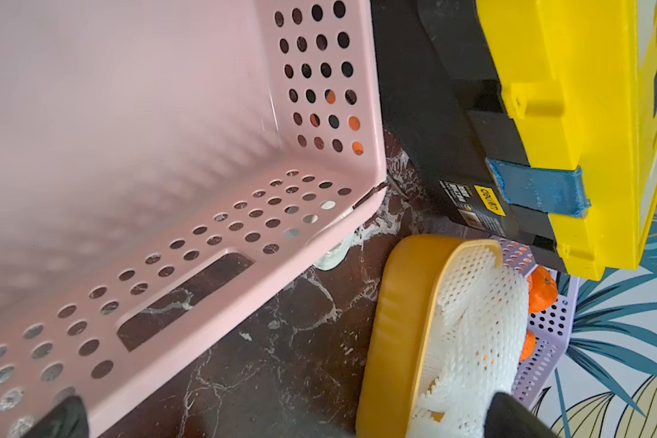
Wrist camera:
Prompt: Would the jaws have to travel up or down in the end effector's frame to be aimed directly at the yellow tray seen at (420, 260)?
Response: In gripper coordinates, pointing straight at the yellow tray seen at (420, 260) requires the gripper to move down.

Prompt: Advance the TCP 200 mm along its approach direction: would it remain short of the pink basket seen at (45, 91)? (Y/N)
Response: N

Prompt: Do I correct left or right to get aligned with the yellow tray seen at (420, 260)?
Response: That's right.

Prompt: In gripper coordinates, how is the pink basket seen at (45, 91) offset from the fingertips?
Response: The gripper should go 111 mm to the left, 40 mm up and 121 mm forward.

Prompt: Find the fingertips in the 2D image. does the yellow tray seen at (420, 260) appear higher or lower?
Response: In the 2D image, the yellow tray seen at (420, 260) appears higher than the fingertips.

